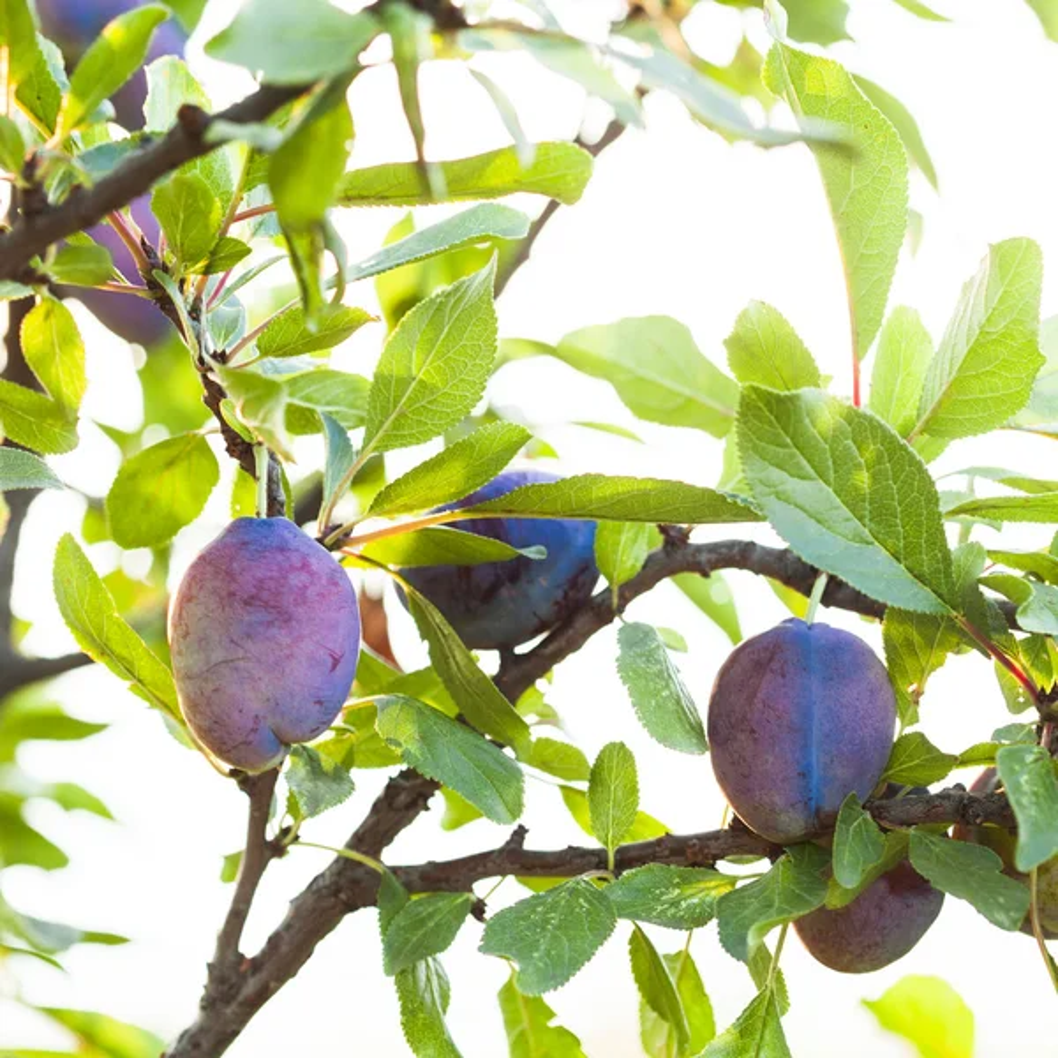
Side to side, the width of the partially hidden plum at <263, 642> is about 3.5 cm.
